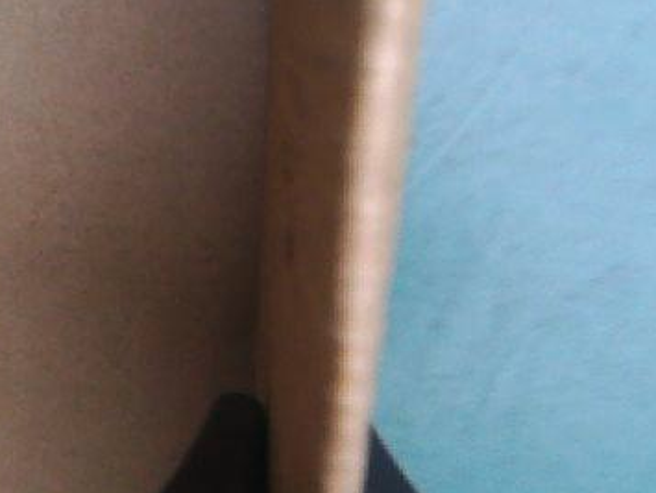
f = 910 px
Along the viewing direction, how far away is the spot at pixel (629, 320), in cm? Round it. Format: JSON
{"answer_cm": 19}
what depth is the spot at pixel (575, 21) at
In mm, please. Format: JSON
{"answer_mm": 172}
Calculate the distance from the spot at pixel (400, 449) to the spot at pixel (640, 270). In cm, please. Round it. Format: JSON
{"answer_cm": 6}
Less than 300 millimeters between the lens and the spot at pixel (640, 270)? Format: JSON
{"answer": true}
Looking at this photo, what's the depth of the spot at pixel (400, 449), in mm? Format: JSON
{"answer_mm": 193}
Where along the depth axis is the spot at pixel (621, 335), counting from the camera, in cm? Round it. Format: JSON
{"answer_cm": 19}
